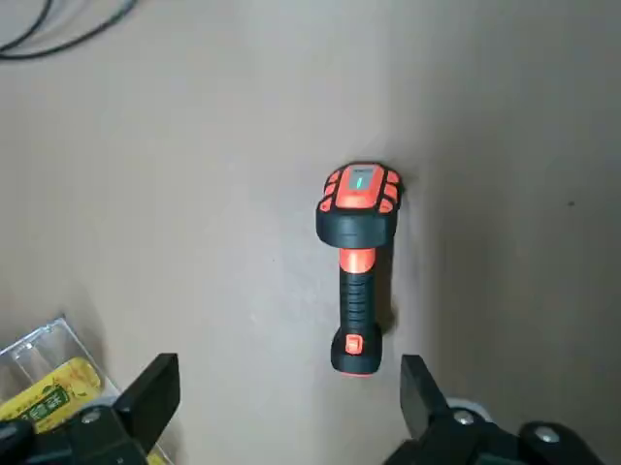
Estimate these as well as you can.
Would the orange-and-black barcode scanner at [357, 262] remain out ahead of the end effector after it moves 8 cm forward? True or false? true
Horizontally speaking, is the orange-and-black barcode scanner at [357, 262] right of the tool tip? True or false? true
